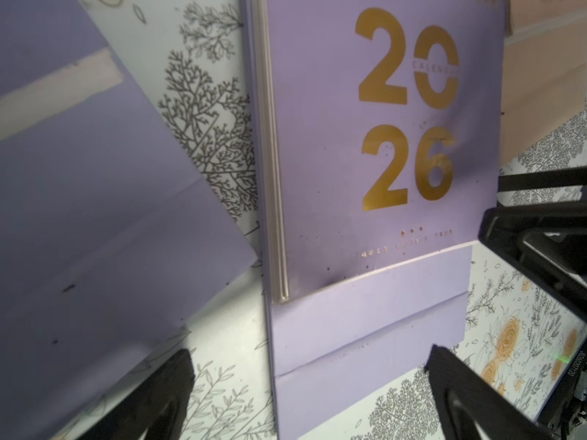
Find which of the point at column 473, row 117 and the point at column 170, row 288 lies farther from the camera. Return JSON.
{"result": "point at column 473, row 117"}
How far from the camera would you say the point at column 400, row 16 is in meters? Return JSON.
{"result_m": 0.107}
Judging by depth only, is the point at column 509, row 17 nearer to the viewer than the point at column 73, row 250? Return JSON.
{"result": false}
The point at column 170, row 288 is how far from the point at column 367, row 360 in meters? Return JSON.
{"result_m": 0.116}
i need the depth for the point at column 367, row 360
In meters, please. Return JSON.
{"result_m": 0.145}
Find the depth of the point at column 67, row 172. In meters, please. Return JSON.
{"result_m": 0.078}
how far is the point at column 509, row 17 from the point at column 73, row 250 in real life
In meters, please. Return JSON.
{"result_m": 0.240}
